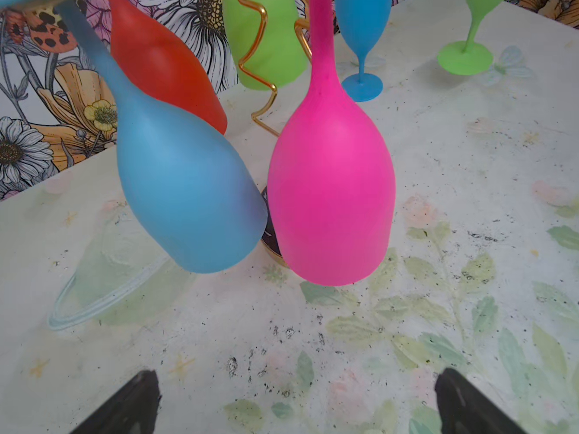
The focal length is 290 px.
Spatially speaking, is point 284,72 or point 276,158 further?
point 284,72

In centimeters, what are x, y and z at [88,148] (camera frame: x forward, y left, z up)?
(57.5, 38.5, 12.2)

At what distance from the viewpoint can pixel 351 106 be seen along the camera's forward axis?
0.430 feet

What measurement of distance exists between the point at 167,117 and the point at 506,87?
0.527m

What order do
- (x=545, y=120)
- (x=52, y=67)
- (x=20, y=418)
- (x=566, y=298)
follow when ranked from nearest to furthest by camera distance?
(x=566, y=298), (x=20, y=418), (x=545, y=120), (x=52, y=67)

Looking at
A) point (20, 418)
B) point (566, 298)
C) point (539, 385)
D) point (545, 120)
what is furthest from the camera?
point (545, 120)

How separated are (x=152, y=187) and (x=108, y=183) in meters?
0.421

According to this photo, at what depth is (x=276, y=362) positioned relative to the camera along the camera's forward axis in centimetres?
31.1

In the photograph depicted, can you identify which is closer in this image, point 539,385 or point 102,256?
point 539,385

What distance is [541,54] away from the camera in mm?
481

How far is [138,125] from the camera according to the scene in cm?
15.4

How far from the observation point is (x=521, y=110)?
0.427 m

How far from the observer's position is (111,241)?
44.3 cm

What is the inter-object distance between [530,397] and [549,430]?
0.077 feet

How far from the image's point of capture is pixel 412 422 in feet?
0.859

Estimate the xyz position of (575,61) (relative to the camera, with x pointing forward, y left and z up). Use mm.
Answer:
(459, -461, 233)

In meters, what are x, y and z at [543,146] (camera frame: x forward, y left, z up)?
(0.388, -0.347, 0.090)

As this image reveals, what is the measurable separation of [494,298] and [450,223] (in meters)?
0.092

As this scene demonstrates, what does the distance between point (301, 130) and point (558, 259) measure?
34.8 cm

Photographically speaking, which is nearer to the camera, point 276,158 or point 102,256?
point 276,158

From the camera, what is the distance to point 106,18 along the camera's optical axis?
46.4cm

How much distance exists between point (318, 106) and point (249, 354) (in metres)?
0.274

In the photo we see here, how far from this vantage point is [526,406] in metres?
0.252
